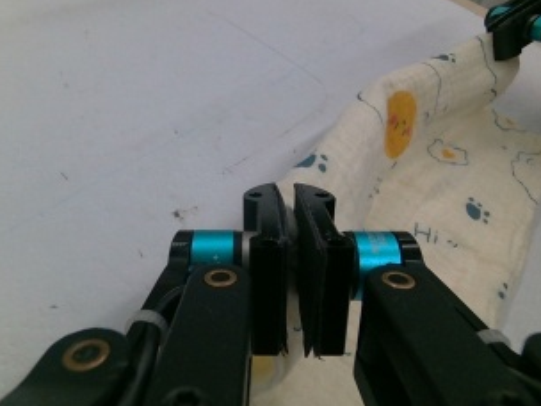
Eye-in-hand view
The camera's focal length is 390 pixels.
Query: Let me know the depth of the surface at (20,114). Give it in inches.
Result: Somewhere near 7.7 inches.
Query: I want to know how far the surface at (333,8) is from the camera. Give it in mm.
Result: Roughly 395 millimetres.
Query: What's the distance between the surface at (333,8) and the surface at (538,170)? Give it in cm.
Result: I'd say 24.1 centimetres.
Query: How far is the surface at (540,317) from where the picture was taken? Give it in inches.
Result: Looks like 8.1 inches.
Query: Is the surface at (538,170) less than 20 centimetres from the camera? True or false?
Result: false
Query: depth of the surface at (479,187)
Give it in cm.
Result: About 26.3 centimetres.
